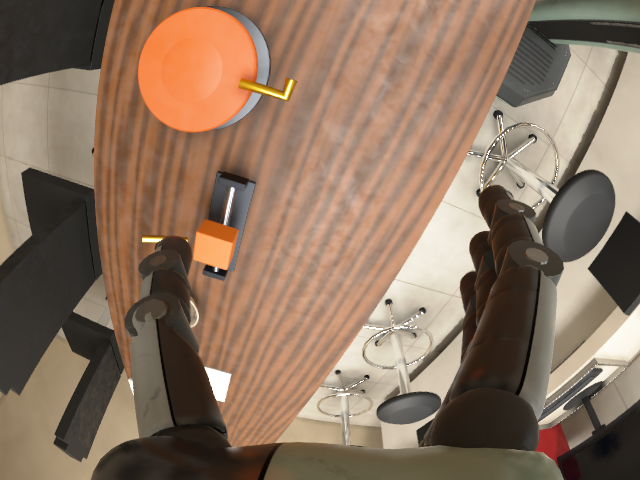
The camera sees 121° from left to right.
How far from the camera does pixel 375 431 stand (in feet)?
9.55

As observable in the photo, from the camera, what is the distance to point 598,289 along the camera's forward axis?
3.090 ft

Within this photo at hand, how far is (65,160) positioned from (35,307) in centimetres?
112.5

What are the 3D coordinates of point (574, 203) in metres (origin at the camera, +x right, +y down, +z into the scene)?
(0.787, -0.113, 0.704)

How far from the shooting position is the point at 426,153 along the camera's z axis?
0.60 m

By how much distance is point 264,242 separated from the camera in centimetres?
73.1

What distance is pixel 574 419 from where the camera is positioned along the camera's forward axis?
4.227ft

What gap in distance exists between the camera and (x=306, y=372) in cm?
103.9

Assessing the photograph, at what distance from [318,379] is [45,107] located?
206.1cm

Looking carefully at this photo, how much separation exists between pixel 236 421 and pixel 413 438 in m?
1.35

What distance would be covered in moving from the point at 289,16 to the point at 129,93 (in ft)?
1.25

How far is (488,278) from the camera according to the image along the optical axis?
0.329 feet

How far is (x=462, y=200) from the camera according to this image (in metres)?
1.46

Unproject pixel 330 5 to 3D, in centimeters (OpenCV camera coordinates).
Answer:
(1.9, -43.2, 44.4)

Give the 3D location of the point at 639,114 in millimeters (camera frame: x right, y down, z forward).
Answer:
(1528, -600, 775)

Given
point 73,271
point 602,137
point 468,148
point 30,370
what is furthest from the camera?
point 602,137

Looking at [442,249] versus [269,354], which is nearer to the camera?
[269,354]

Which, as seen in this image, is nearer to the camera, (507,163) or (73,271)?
(73,271)

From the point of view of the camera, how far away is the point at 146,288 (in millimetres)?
100

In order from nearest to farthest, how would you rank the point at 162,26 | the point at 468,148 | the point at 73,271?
the point at 162,26
the point at 468,148
the point at 73,271

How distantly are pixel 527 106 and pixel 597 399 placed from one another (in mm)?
1871

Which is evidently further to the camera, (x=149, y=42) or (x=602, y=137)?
(x=602, y=137)

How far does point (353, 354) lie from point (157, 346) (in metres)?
2.26
